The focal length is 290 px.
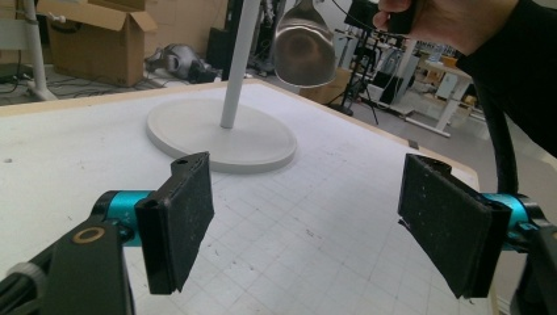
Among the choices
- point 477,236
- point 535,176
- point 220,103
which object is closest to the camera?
point 477,236

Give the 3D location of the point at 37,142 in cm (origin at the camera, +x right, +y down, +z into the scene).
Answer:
(-24.7, -1.6, 28.9)

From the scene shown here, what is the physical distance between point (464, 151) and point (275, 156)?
320.6 cm

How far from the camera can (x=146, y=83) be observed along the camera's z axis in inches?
86.79

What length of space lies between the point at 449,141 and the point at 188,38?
300.1 centimetres

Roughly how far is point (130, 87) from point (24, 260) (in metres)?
2.235

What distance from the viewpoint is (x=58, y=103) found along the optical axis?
0.410 meters

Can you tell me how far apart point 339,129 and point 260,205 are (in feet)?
1.031

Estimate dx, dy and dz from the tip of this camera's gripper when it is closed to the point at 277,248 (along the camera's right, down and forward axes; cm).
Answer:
(-1.0, 7.1, 13.2)

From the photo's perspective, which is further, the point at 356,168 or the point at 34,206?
the point at 356,168

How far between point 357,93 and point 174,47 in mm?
2095

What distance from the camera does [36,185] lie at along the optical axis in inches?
9.41

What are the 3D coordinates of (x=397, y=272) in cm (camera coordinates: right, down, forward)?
(10.7, 10.4, 25.6)

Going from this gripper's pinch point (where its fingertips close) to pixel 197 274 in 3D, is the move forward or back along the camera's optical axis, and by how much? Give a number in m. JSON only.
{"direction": "forward", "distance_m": 0.090}

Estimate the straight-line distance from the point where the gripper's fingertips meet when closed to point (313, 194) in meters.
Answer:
0.222

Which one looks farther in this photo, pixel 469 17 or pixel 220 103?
pixel 220 103

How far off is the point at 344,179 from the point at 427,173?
0.299 metres

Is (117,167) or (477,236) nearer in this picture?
(477,236)

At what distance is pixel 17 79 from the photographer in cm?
166.4

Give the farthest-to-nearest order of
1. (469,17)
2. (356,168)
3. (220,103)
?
(220,103) > (356,168) > (469,17)

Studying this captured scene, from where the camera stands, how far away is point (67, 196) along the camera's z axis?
23.7 centimetres

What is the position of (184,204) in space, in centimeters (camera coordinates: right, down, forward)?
(-2.5, 1.3, 7.7)

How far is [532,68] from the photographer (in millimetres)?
259

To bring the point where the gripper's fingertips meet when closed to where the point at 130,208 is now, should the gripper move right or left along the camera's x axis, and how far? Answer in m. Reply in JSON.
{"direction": "left", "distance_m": 0.048}

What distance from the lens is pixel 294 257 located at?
24.1 cm

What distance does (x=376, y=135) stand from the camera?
1.883 ft

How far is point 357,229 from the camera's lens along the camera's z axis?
0.973 ft
